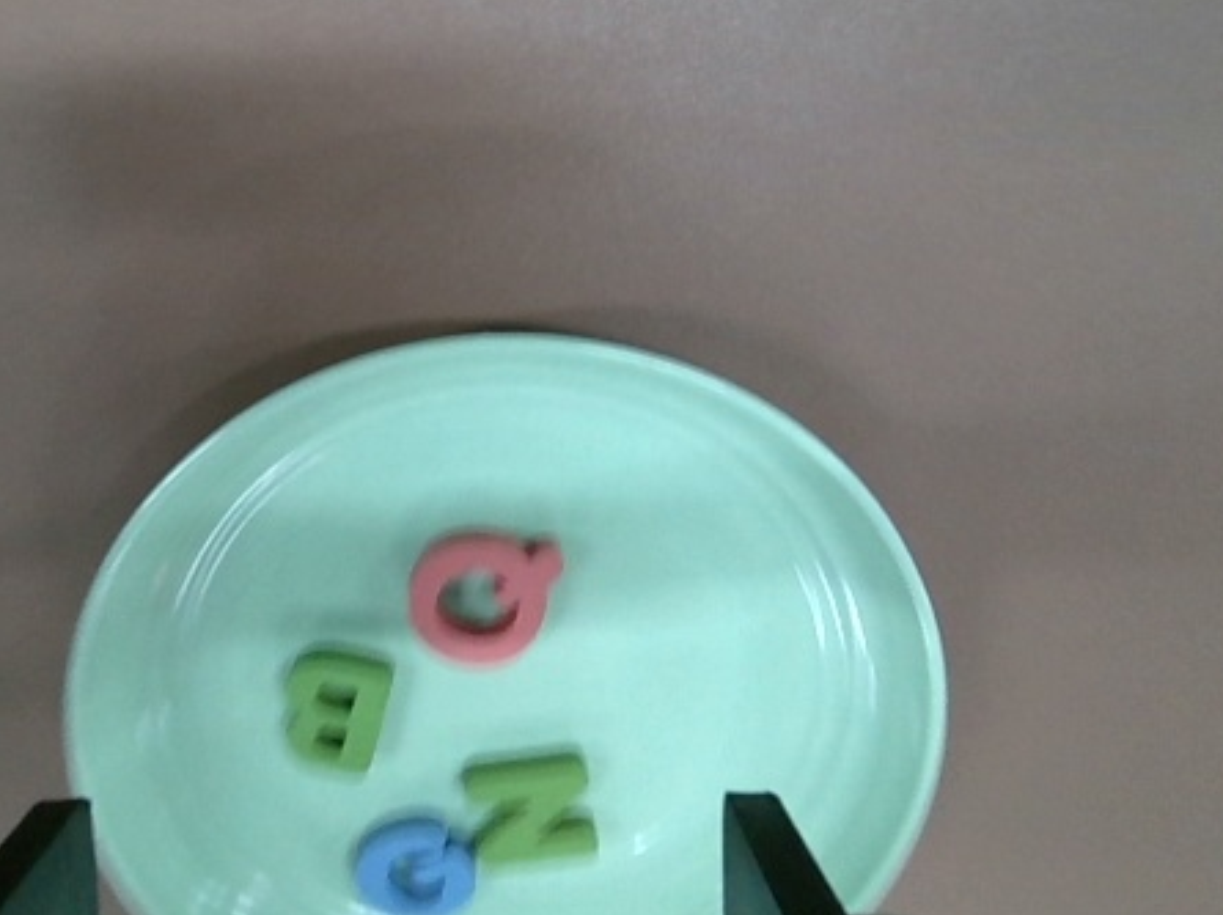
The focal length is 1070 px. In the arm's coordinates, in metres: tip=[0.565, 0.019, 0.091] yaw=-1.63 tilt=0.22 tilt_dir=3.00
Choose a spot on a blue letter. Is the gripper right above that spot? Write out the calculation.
Blue letter: pixel (419, 866)
Spot straight below the gripper: (433, 562)
Offset right in the image ≈ -0.007 m
Offset up in the image ≈ -0.088 m
Image right, in the arm's axes = (cos(yaw), sin(yaw)) = (cos(-1.63), sin(-1.63)) = (-0.059, -0.998)
Image up, in the arm's axes = (-sin(yaw), cos(yaw)) = (0.998, -0.059)
Move = offset right * image right + offset up * image up = -0.007 * (-0.059, -0.998) + (-0.088) * (0.998, -0.059) = (-0.087, 0.012) m
Target = tip + move = (0.565, 0.019) + (-0.087, 0.012) = (0.478, 0.031) m
Length of the move = sqrt((-0.087)^2 + 0.012^2) = 0.088 m
Lined up (within 0.02 m)? 0.088 >= 0.02, so no
